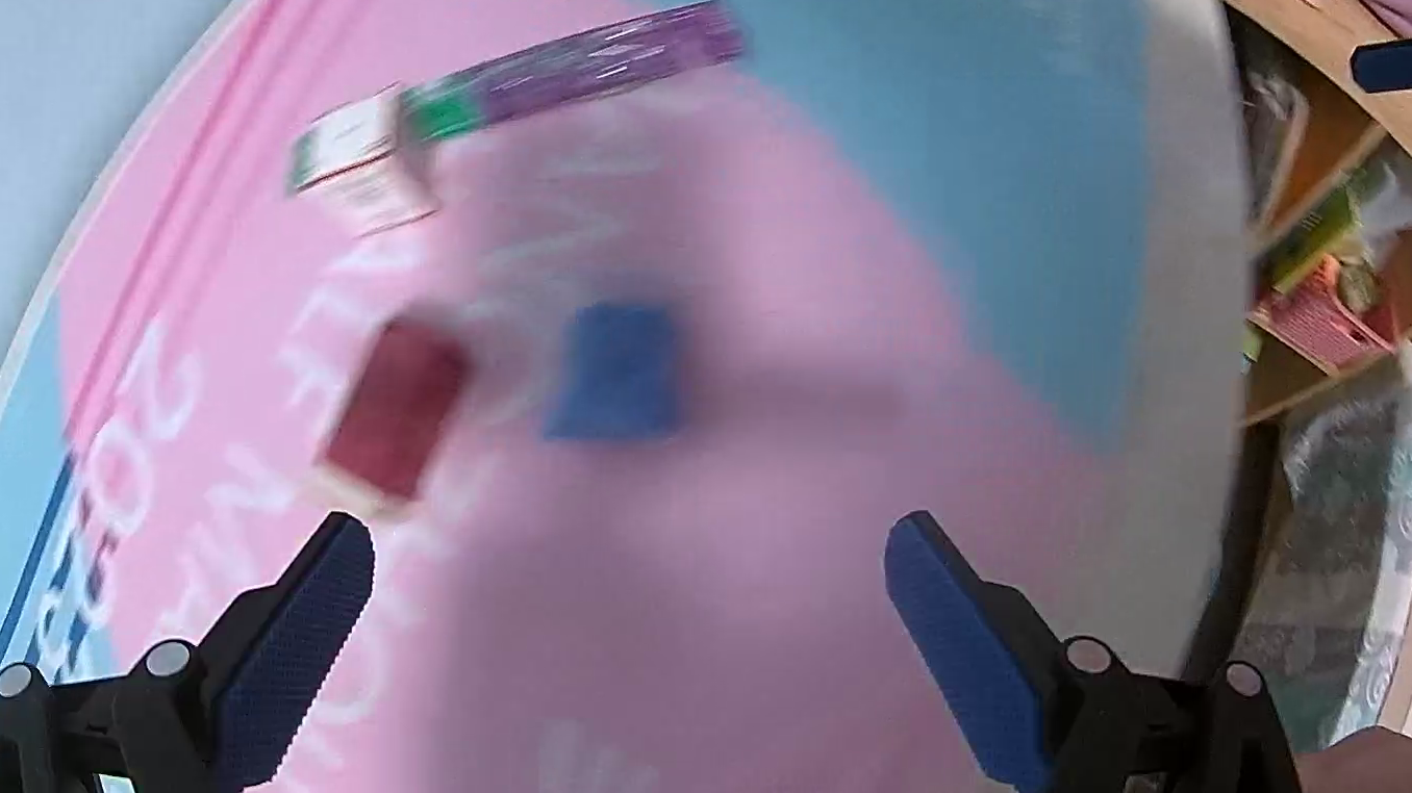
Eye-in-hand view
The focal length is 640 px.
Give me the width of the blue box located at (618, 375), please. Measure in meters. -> The blue box located at (618, 375): about 0.035 meters.
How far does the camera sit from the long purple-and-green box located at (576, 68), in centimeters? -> 25.3 centimeters or so.
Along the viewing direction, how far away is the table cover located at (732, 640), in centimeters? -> The table cover located at (732, 640) sits about 17.6 centimeters away.
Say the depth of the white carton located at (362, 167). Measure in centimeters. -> The camera is 20.7 centimeters from the white carton located at (362, 167).
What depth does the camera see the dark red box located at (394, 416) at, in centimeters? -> Roughly 18.8 centimeters from the viewpoint.
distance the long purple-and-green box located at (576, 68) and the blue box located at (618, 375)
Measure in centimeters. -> About 14.4 centimeters, straight-line.
